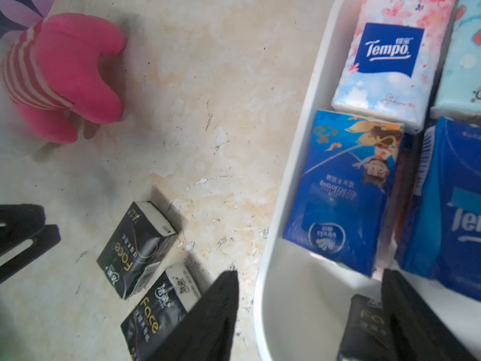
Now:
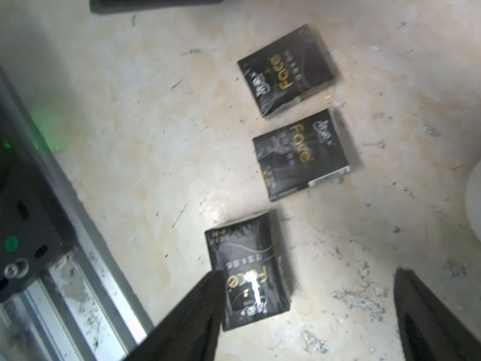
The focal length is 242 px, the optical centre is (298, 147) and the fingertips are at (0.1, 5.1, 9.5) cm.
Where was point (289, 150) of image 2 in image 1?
[144, 325]
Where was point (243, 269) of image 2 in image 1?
out of view
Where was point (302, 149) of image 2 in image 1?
[152, 320]
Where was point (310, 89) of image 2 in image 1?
[151, 255]
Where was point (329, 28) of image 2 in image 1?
[166, 181]
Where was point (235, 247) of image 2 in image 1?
out of view
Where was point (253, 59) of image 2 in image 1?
[104, 254]
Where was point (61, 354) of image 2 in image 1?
out of view
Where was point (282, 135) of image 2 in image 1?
[136, 313]
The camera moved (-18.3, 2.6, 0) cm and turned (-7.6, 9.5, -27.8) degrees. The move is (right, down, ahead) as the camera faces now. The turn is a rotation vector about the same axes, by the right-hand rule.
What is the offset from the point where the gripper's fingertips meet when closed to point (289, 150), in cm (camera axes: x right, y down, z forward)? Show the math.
Same point in image 1: (144, 325)
Lens distortion: small
Without the rotation = (144, 325) rotated by (7.6, -9.5, 27.8) degrees = (28, 197)
Shift in x = 28 - 289 = -261 px
Pixels from centre = 28 - 298 = -270 px
Depth = (focal length · move right - pixels from centre · move ahead) / shift = (242 · (-18.3) - (-270) · 0) / (-261) = (-4428.6 - 0) / (-261) = -4428.6 / (-261) = 17.0 cm
Right of the camera = (x - centre x) · depth / focal length = (289 - 298) · 17.0 / 242 = -0.6 cm
Down from the camera = (y - centre y) · depth / focal length = (150 - 147) · 17.0 / 242 = 0.2 cm
Offset = (right, down, depth) - fingertips = (-0.6, 0.2, 17.0) - (0.1, 5.1, 9.5) = (-0.7, -4.9, 7.5) cm
Between the fingers? no
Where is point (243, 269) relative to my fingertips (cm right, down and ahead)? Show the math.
Same point in image 1: out of view, so can't triangulate
Estimated depth ≈ 16.2 cm
Right of the camera ≈ -3.7 cm
Down from the camera ≈ 7.6 cm
Offset = (right, down, depth) - fingertips = (-3.7, 7.6, 16.2) - (0.1, 5.1, 9.5) = (-3.8, 2.5, 6.7) cm
Between the fingers? no
